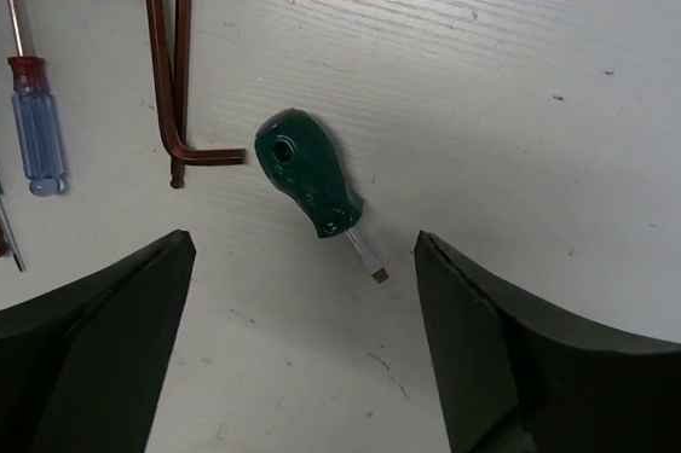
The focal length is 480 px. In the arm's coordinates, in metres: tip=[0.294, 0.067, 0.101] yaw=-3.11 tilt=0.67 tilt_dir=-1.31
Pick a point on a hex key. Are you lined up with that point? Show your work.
Hex key: pixel (171, 93)
Spot straight below the gripper: (336, 194)
Gap right in the picture ≈ -0.084 m
Gap up in the picture ≈ 0.044 m
Picture right, in the arm's axes = (cos(yaw), sin(yaw)) = (cos(-3.11), sin(-3.11)) = (-1.000, -0.032)
Picture up, in the arm's axes = (-sin(yaw), cos(yaw)) = (0.032, -1.000)
Move = gap right × picture right + gap up × picture up = -0.084 × (-1.000, -0.032) + 0.044 × (0.032, -1.000) = (0.085, -0.041) m
Target = tip + move = (0.294, 0.067) + (0.085, -0.041) = (0.379, 0.026) m
Distance to move = √(0.085² + (-0.041)²) = 0.094 m
Lined up (within 0.02 m)? 0.094 ≥ 0.02, so no
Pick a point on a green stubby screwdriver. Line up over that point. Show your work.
Green stubby screwdriver: pixel (296, 154)
Spot straight below the gripper: (336, 194)
Gap right in the picture ≈ -0.016 m
Gap up in the picture ≈ 0.020 m
Picture right, in the arm's axes = (cos(yaw), sin(yaw)) = (cos(-3.11), sin(-3.11)) = (-1.000, -0.032)
Picture up, in the arm's axes = (-sin(yaw), cos(yaw)) = (0.032, -1.000)
Move = gap right × picture right + gap up × picture up = -0.016 × (-1.000, -0.032) + 0.020 × (0.032, -1.000) = (0.017, -0.019) m
Target = tip + move = (0.294, 0.067) + (0.017, -0.019) = (0.311, 0.048) m
Distance to move = √(0.017² + (-0.019)²) = 0.025 m
Lined up to begin with (within 0.02 m)? 0.025 ≥ 0.02, so no
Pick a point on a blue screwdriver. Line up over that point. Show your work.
Blue screwdriver: pixel (34, 104)
Spot straight below the gripper: (336, 194)
Gap right in the picture ≈ -0.161 m
Gap up in the picture ≈ 0.037 m
Picture right, in the arm's axes = (cos(yaw), sin(yaw)) = (cos(-3.11), sin(-3.11)) = (-1.000, -0.032)
Picture up, in the arm's axes = (-sin(yaw), cos(yaw)) = (0.032, -1.000)
Move = gap right × picture right + gap up × picture up = -0.161 × (-1.000, -0.032) + 0.037 × (0.032, -1.000) = (0.162, -0.032) m
Target = tip + move = (0.294, 0.067) + (0.162, -0.032) = (0.456, 0.035) m
Distance to move = √(0.162² + (-0.032)²) = 0.165 m
Lined up to begin with (within 0.02 m)? 0.165 ≥ 0.02, so no
